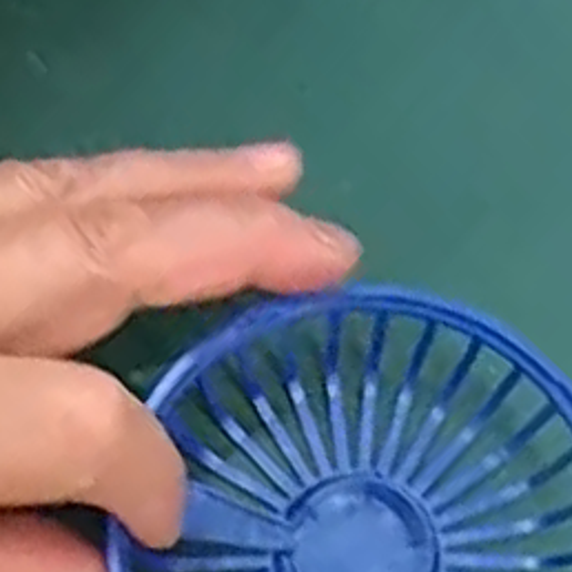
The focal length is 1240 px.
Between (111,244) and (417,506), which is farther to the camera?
(417,506)

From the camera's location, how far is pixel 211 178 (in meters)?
0.23

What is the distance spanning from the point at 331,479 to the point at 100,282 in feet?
0.23

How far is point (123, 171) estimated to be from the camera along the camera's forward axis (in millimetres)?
224

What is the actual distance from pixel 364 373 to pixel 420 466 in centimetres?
2.2

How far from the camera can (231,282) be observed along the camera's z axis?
217 mm

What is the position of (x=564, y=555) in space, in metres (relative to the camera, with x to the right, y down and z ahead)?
(0.055, 0.053, 0.242)

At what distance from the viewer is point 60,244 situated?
0.20m

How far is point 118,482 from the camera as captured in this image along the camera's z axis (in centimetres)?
19.6

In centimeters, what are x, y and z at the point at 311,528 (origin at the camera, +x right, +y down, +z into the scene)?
(0.5, 4.9, 24.7)

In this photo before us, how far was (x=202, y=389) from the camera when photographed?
0.796ft

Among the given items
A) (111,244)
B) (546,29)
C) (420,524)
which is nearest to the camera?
(111,244)

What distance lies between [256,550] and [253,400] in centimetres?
3.0

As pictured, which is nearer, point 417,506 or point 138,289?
point 138,289

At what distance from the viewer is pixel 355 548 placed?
246 mm

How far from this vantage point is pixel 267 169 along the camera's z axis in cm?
23.8

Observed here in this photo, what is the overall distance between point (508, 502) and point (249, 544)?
53 mm

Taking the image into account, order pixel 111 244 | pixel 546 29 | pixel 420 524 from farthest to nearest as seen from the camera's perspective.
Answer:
pixel 546 29 > pixel 420 524 > pixel 111 244

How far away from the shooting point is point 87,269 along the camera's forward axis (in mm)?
206

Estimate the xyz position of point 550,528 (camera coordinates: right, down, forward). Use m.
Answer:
(0.053, 0.048, 0.244)

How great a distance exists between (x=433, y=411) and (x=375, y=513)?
0.081 ft

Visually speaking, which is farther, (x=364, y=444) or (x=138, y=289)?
(x=364, y=444)
